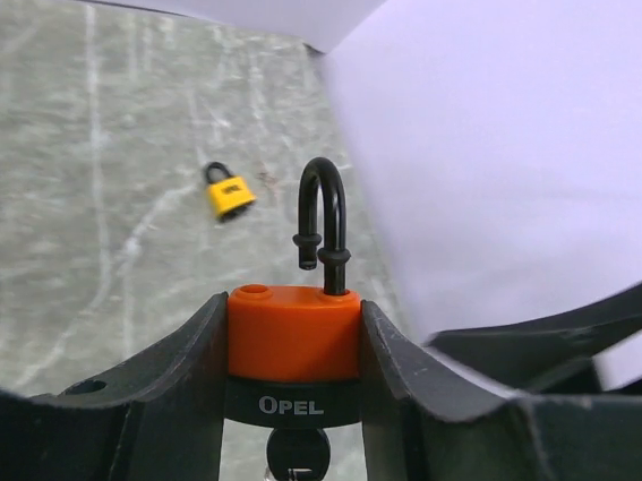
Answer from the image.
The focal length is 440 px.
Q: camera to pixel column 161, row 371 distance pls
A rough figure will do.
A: About 3 inches.
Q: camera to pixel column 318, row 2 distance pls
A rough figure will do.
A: About 25 inches.
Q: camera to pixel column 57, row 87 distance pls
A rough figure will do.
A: About 17 inches.
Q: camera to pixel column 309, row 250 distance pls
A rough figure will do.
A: About 6 inches.
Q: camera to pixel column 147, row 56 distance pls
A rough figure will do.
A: About 20 inches.
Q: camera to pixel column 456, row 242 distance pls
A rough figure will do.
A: About 26 inches.
